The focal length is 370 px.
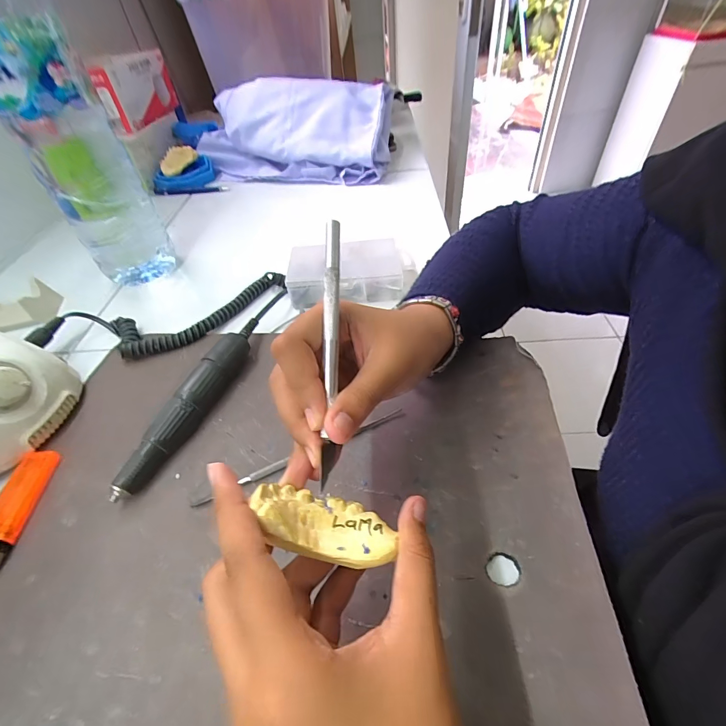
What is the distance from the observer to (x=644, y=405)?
21.5 cm

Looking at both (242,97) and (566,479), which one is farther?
(242,97)

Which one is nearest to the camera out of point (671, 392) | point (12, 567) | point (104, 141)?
point (671, 392)

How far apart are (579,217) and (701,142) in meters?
0.073

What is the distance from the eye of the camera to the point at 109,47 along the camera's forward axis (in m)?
0.795

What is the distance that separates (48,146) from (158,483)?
0.305m

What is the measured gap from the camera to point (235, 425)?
0.950 feet

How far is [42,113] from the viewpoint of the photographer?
0.999ft

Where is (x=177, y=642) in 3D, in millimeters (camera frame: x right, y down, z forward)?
(-98, 149, 197)

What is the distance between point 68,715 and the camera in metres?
0.180

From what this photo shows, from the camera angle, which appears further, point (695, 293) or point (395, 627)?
point (695, 293)

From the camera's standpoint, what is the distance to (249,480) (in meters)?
0.255

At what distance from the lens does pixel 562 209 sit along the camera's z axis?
0.294m

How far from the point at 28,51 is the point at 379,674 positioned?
0.462m

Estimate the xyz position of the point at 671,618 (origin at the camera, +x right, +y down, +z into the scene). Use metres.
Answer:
(0.147, 0.122, 0.176)

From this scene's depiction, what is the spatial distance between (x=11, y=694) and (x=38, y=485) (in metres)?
0.121

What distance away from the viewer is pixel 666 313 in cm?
20.6

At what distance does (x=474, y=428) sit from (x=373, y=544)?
0.141 metres

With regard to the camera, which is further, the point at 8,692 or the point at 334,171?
the point at 334,171

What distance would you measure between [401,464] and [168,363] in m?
0.235

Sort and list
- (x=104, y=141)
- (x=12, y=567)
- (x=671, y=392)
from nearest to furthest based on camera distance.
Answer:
(x=671, y=392) → (x=12, y=567) → (x=104, y=141)

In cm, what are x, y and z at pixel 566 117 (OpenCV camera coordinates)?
(105.1, -126.5, 191.3)

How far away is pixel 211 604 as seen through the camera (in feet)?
0.459
